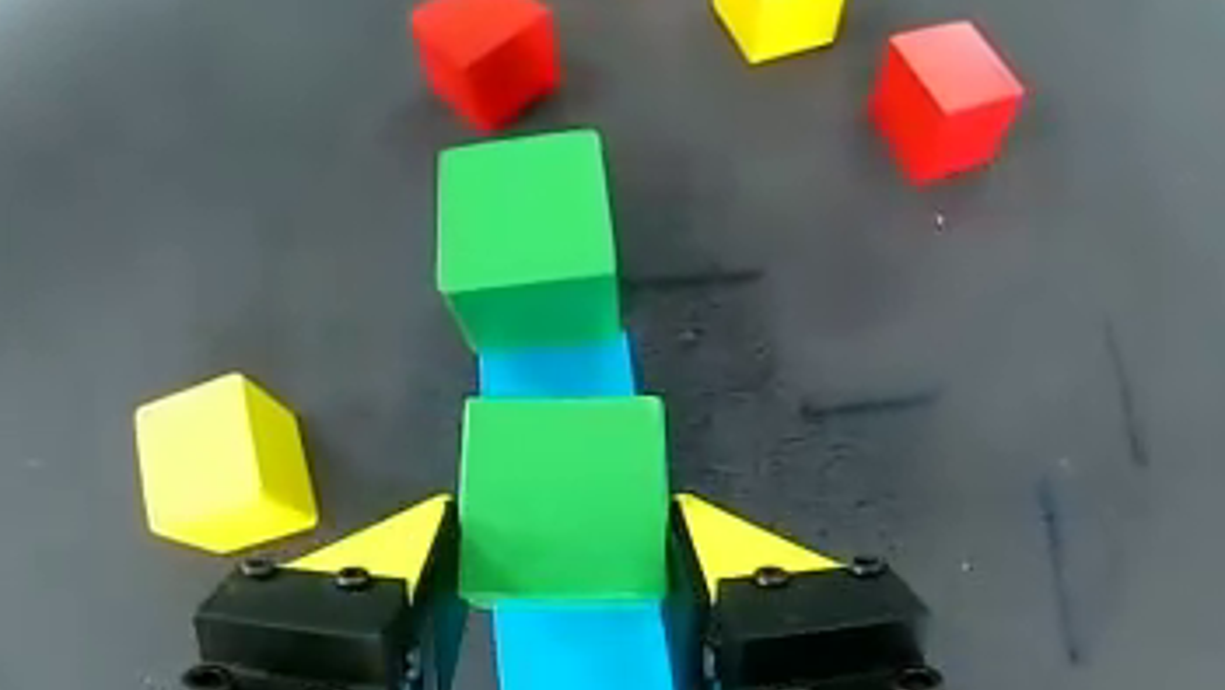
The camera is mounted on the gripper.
Q1. If a zoomed-in crop is centered on the red cube near (x=943, y=103) and I want it on the green cube near (x=561, y=474) instead, which way do I slide the crop, right or left?
A1. left

Q2. If the green cube near (x=561, y=474) were turned to face the red cube near (x=943, y=103), would it be facing to the right or left in the photo?
A2. right

Q3. If the true camera distance of the green cube near (x=561, y=474) were mistakenly recorded as the distance of the red cube near (x=943, y=103), would the recorded value for the red cube near (x=943, y=103) be too high or too low?
A3. too low

